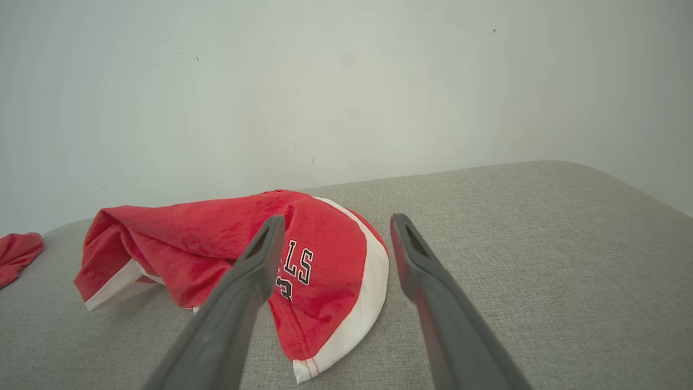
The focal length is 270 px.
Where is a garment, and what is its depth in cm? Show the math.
Position in the image: (174, 245)
Opposite edges: (96, 216), (378, 313)
Size in pixels = sqrt((378 - 96)^2 + (313 - 216)^2) = 298 px
Actual size: about 24.6 cm
Distance from the camera = focal length * actual size / size in pixels = 270 * 24.6 / 298 = 22.3 cm
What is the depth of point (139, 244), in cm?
22.1
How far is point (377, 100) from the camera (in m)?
0.53
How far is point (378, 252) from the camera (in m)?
0.23
